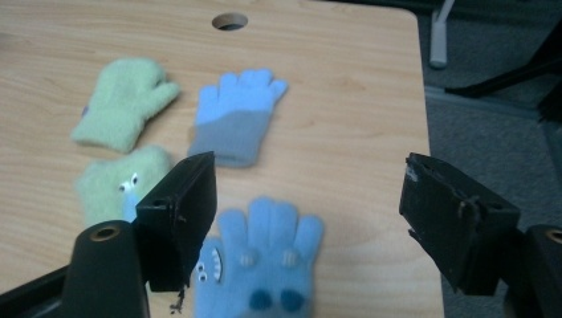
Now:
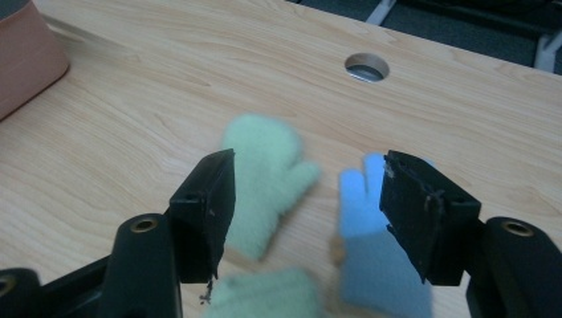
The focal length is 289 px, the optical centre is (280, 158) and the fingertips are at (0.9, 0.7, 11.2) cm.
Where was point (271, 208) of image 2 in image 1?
[134, 113]
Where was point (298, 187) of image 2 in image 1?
[160, 99]
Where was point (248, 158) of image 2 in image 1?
[118, 84]
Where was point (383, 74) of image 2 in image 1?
[244, 25]
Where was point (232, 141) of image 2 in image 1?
[105, 76]
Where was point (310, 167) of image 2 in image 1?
[171, 85]
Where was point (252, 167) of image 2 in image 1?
[121, 89]
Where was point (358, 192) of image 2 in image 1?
[212, 98]
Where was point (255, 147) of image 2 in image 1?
[123, 77]
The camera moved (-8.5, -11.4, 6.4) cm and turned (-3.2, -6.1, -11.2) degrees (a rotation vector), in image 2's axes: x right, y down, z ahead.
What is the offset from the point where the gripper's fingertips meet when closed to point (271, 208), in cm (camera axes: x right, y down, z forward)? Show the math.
Same point in image 1: (134, 113)
Lens distortion: small
With the camera's turn undone = (134, 113) rotated by (3.2, 6.1, 11.2) degrees = (182, 75)
Shift in y = 75 - 208 = -133 px
Pixels from centre = 75 - 158 = -83 px
Depth = (focal length * move down - pixels from centre * move ahead) / shift = (289 * (-11.4) - (-83) * 6.4) / (-133) = (-3294.6 - (-531.2)) / (-133) = -2763.4 / (-133) = 20.8 cm
Right of the camera = (x - centre x) * depth / focal length = (271 - 280) * 20.8 / 289 = -0.6 cm
Down from the camera = (y - centre y) * depth / focal length = (208 - 158) * 20.8 / 289 = 3.6 cm
Offset = (right, down, depth) - fingertips = (-0.6, 3.6, 20.8) - (0.9, 0.7, 11.2) = (-1.5, 2.9, 9.6) cm
Between the fingers? no
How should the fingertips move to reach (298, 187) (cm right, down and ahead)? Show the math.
Same point in image 1: (160, 99)
Lens distortion: small
With the camera's turn undone = (160, 99) rotated by (3.2, 6.1, 11.2) degrees = (208, 66)
Shift in y = 66 - 187 = -121 px
Pixels from centre = 66 - 158 = -92 px
Depth = (focal length * move down - pixels from centre * move ahead) / shift = (289 * (-11.4) - (-92) * 6.4) / (-121) = (-3294.6 - (-588.8)) / (-121) = -2705.8 / (-121) = 22.4 cm
Right of the camera = (x - centre x) * depth / focal length = (298 - 280) * 22.4 / 289 = 1.4 cm
Down from the camera = (y - centre y) * depth / focal length = (187 - 158) * 22.4 / 289 = 2.2 cm
Offset = (right, down, depth) - fingertips = (1.4, 2.2, 22.4) - (0.9, 0.7, 11.2) = (0.5, 1.5, 11.2) cm
Between the fingers? no
